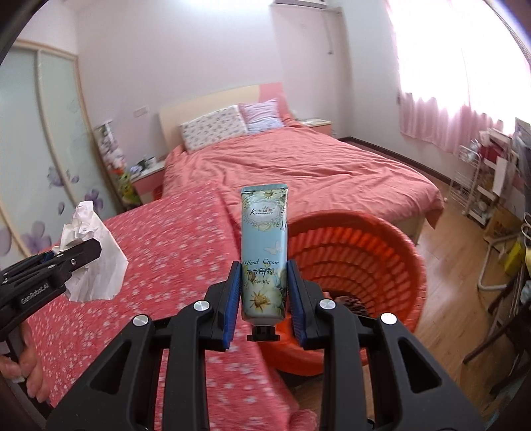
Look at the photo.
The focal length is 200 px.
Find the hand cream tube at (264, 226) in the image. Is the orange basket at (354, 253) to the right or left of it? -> Right.
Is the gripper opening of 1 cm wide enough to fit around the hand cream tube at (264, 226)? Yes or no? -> No.
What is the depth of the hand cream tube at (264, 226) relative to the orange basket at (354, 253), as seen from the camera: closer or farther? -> Closer.
